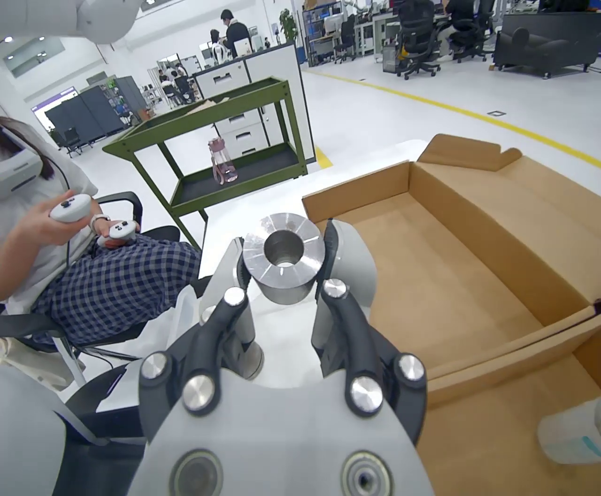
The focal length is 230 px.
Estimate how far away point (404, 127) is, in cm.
205.4
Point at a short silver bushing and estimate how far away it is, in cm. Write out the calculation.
Pixel: (282, 278)
Endpoints: (257, 284), (315, 225)
Span in the image = √((315 - 257)² + (284 - 225)²) = 83 px
Physical span ≈ 4.0 cm
Distance from the camera = focal length · physical span / span in the image = 230 · 4.0 / 83 = 11.1 cm
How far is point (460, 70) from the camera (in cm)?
293.9
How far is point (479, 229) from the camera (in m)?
0.284
